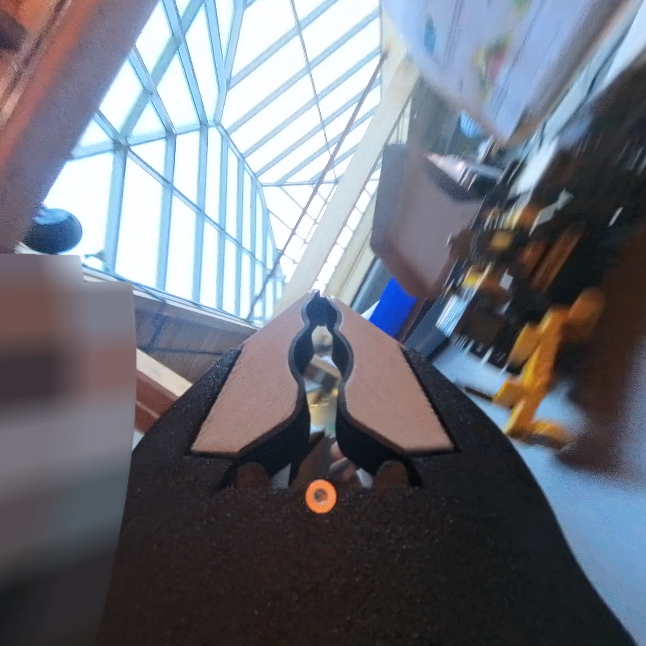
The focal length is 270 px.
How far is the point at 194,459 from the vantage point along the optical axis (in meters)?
0.062

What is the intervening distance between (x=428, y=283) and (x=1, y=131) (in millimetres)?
2251

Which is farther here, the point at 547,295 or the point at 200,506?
the point at 547,295

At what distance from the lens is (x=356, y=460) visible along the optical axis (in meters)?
0.074

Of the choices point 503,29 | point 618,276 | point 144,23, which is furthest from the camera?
point 144,23

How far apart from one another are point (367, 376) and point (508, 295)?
0.511ft

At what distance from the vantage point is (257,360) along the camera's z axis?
0.090 meters

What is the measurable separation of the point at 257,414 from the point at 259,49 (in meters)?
7.038

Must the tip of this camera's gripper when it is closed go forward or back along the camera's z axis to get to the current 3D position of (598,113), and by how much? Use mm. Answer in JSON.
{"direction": "forward", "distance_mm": 52}

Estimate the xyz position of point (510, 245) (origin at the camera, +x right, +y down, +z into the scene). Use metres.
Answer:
(0.113, -0.047, 0.163)

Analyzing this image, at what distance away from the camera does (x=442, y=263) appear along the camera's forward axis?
0.668 m

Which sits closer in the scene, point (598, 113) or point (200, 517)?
point (200, 517)

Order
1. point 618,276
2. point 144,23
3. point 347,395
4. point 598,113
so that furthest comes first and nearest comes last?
point 144,23 → point 598,113 → point 618,276 → point 347,395

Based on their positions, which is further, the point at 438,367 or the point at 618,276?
the point at 438,367

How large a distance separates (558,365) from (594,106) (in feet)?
0.669

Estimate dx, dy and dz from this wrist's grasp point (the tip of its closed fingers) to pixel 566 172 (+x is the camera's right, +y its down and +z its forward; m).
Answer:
(0.147, -0.077, 0.011)

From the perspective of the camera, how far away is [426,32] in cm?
38.1

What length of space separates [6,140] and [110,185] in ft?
8.161

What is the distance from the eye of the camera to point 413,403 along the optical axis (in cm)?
7.6

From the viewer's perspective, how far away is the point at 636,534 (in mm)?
90

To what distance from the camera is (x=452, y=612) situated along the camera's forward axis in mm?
39

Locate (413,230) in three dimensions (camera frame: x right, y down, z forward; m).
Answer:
(0.239, -0.244, 0.713)

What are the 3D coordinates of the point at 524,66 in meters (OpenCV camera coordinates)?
(0.225, -0.286, 0.303)

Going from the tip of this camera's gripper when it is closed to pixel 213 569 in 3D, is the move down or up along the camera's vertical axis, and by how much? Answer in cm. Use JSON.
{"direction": "down", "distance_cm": 5.3}

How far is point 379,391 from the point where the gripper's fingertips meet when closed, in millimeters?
83

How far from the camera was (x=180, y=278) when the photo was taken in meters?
4.677

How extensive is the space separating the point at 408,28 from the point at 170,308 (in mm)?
3365
